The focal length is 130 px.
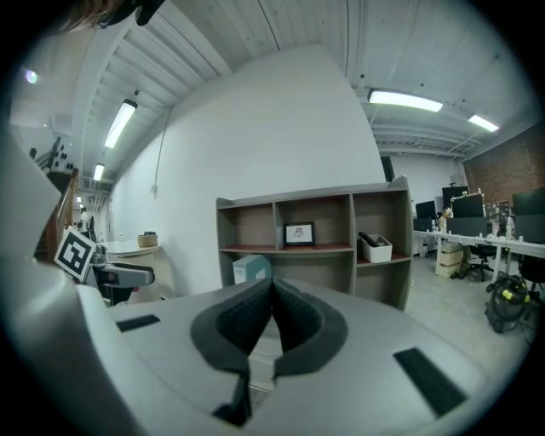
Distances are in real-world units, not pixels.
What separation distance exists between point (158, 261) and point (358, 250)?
170.1 cm

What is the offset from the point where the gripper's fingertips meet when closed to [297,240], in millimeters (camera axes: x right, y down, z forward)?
(127, 61, 481)

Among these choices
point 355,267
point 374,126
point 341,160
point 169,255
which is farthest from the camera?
point 374,126

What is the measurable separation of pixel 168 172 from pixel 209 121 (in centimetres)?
63.2

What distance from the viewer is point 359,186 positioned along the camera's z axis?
52.5 cm

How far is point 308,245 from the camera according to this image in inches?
22.02

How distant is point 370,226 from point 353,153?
1.225 feet

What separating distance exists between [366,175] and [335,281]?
536 millimetres

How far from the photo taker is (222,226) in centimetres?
64.7

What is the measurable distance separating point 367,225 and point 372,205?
0.310 feet

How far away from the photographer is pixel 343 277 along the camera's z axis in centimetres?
53.3

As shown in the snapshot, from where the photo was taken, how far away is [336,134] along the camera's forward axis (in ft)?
1.898

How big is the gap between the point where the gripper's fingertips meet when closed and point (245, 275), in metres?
0.355

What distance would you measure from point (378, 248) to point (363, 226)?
153 mm

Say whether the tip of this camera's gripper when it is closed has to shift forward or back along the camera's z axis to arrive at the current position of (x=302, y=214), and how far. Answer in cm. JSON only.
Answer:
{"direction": "forward", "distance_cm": 50.5}

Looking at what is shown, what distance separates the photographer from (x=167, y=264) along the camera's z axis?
990 millimetres

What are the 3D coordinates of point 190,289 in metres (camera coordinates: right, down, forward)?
(-0.683, 0.617, 0.882)

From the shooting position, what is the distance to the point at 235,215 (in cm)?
72.9

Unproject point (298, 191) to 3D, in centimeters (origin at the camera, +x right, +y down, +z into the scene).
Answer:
(13.3, -12.6, 63.0)

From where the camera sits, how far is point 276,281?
100mm

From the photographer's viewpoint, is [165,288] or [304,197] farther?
[165,288]

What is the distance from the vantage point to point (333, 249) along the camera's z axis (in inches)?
17.73

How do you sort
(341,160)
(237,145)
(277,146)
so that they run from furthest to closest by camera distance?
(237,145)
(277,146)
(341,160)

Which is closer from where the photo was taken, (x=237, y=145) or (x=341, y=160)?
(x=341, y=160)

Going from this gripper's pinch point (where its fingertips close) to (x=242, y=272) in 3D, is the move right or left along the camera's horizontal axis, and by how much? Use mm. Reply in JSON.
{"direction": "left", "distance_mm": 97}

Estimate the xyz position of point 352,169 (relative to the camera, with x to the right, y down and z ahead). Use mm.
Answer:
(400, -234, 553)

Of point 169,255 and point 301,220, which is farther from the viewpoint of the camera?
point 169,255
